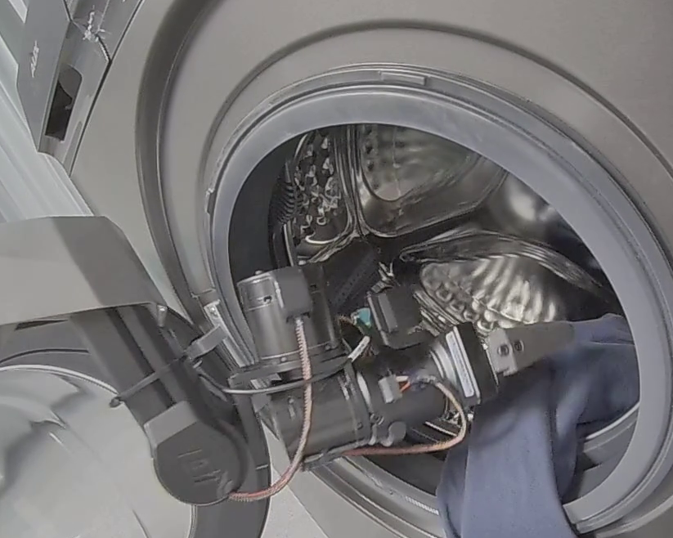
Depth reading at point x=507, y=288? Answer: That's 520 millimeters.
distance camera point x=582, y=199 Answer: The depth is 143 millimeters.
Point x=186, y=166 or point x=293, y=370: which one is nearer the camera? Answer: I'd say point x=293, y=370.
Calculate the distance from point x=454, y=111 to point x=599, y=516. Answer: Roughly 228 millimeters in a straight line.
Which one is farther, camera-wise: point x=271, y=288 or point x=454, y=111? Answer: The more distant is point x=271, y=288.
